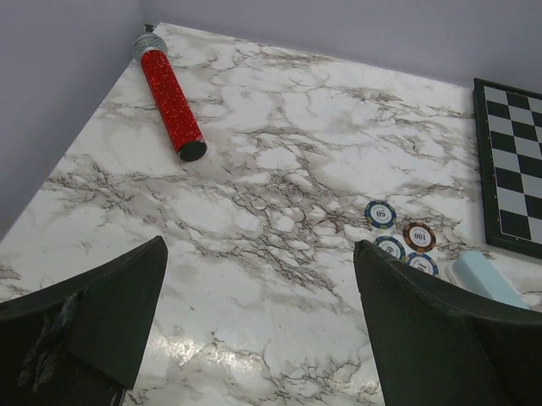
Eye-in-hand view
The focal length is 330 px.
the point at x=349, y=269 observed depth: 14.6 in
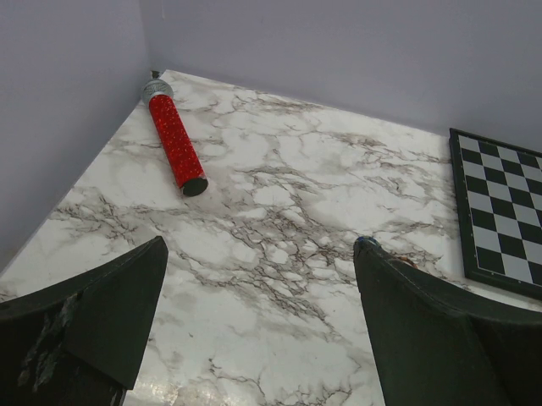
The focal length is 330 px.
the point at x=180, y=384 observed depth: 12.6 in
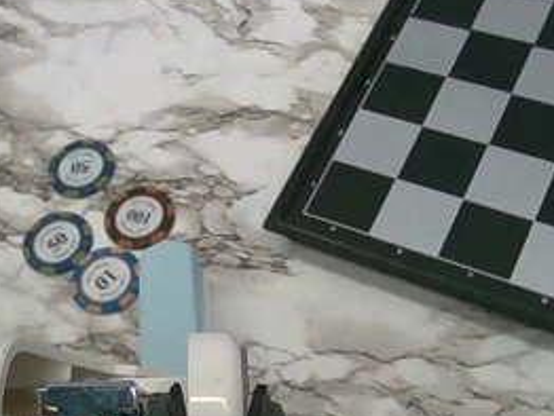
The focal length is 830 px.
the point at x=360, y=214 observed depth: 16.5 in
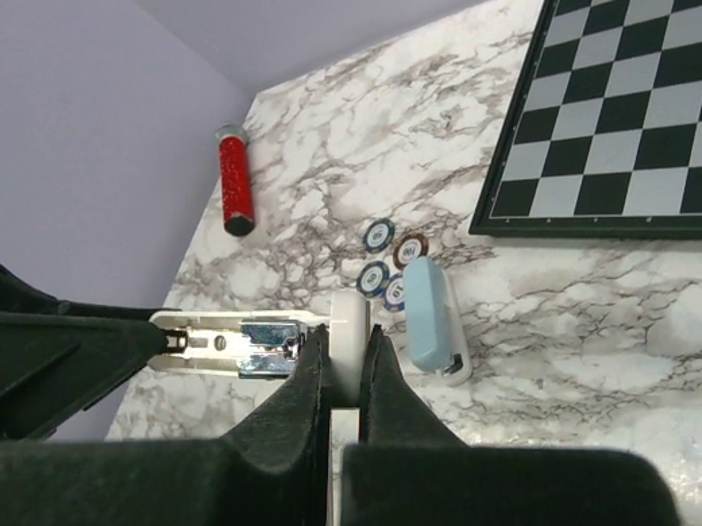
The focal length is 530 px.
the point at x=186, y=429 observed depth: 24.5 in
